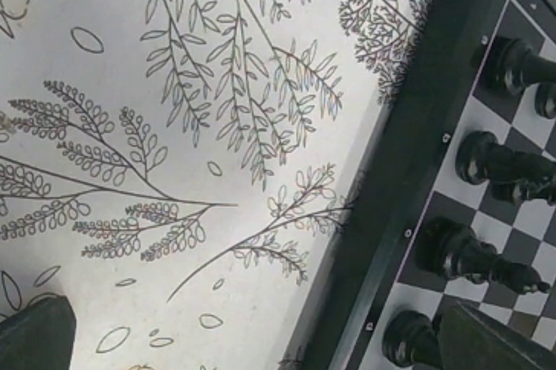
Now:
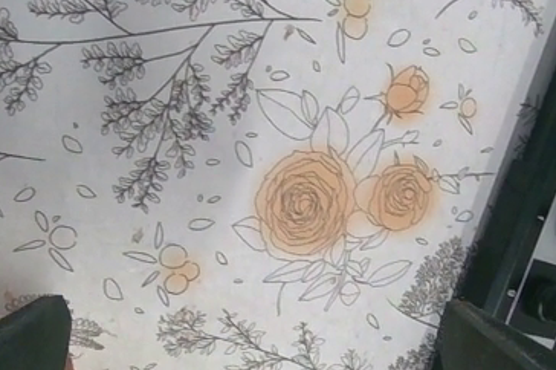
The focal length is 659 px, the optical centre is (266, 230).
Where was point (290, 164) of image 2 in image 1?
out of view
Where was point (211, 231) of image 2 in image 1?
out of view
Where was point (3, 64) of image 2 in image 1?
out of view
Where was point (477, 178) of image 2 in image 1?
out of view
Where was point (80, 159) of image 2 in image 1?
out of view
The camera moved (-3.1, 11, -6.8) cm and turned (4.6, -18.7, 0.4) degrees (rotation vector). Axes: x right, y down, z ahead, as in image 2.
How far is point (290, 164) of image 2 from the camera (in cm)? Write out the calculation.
Same point in image 1: out of view, so can't triangulate
Estimated depth ≈ 23.0 cm
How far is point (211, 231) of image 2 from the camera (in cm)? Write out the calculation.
Same point in image 1: out of view, so can't triangulate
Estimated depth ≈ 22.4 cm
